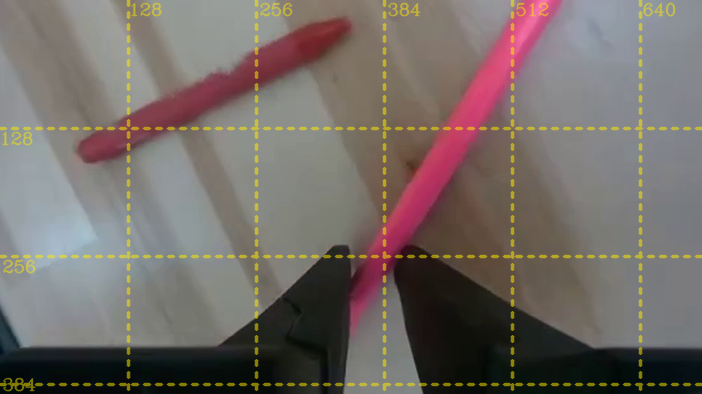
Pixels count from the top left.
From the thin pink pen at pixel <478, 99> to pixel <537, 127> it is fifteen millimetres.
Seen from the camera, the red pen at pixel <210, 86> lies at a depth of one hundred seven millimetres.
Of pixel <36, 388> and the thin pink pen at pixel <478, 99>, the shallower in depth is pixel <36, 388>.
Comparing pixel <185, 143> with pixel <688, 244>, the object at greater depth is pixel <185, 143>.
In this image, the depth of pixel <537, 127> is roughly ninety-six millimetres.
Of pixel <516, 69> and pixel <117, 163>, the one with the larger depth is pixel <117, 163>.
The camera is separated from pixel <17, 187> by one hundred thirty millimetres.
